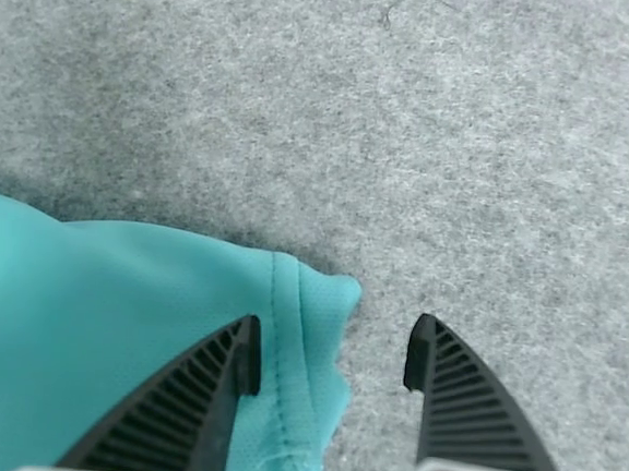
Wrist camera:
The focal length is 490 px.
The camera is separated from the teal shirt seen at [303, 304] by 13 centimetres.
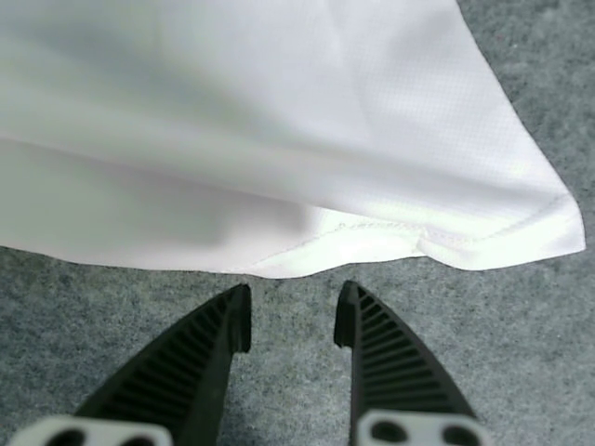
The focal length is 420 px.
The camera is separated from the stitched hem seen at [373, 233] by 17 centimetres.
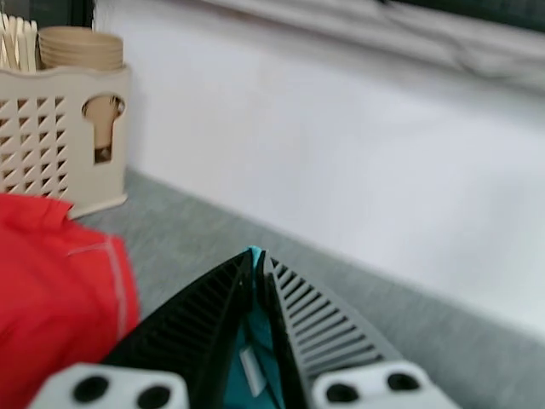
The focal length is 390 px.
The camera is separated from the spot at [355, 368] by 8 centimetres.
